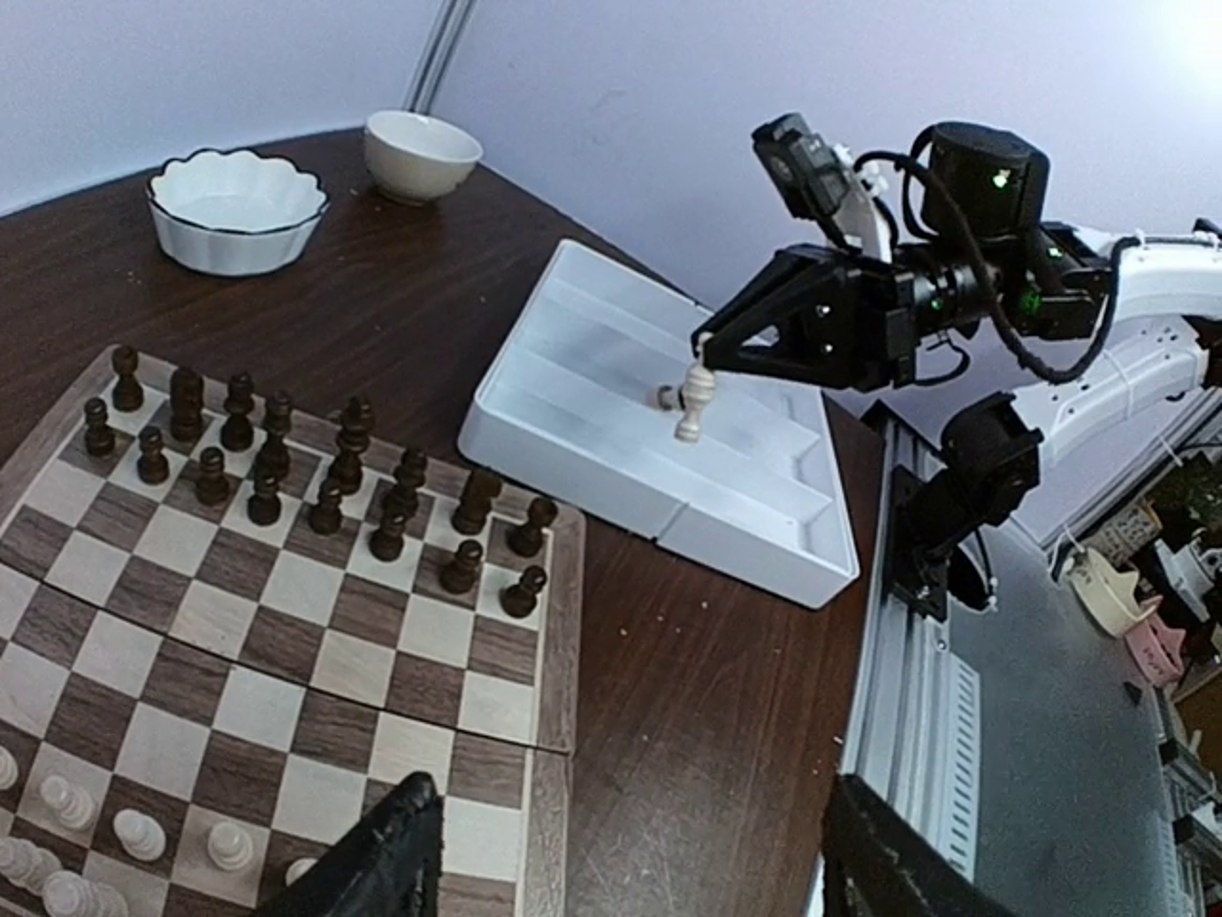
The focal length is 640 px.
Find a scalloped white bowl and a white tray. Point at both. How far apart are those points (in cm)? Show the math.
Scalloped white bowl: at (252, 199), depth ≈ 42.9 cm
White tray: at (558, 402), depth ≈ 43.1 cm
Gap in the image plane ≈ 31.2 cm
Depth gap = 43.1 - 42.9 = 0.2 cm
Total distance = sqrt(gap in the image plane^2 + depth gap^2) = sqrt(31.2^2 + 0.2^2) = 31.2 cm
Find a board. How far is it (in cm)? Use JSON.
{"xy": [210, 667], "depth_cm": 20.2}
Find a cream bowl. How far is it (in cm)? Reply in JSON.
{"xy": [417, 157], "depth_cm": 49.1}
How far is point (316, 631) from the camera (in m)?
0.235
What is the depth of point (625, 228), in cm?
74.3
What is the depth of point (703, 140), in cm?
65.3
